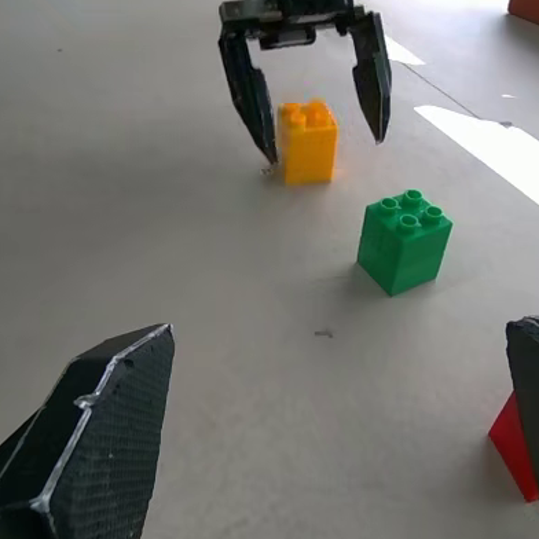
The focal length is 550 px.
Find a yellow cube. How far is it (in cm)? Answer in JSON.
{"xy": [308, 127], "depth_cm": 31.6}
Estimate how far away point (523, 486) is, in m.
0.194
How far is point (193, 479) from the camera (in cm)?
19.3
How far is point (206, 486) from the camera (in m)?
0.191
